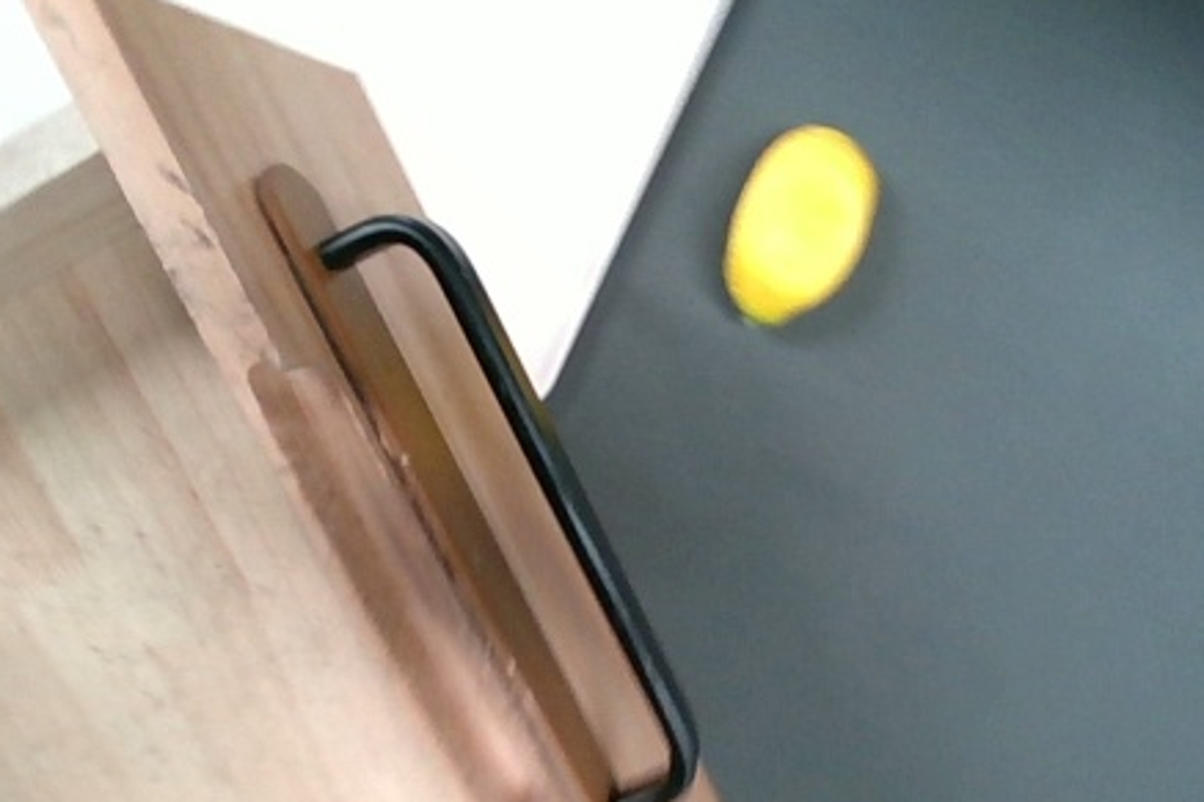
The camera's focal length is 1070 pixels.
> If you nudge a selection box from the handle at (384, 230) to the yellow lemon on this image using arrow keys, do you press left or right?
Right.
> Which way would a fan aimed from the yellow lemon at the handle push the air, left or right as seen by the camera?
Left.
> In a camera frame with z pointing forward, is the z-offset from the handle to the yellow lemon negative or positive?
Positive.
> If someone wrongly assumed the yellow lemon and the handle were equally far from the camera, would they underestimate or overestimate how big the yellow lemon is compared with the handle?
Underestimate.
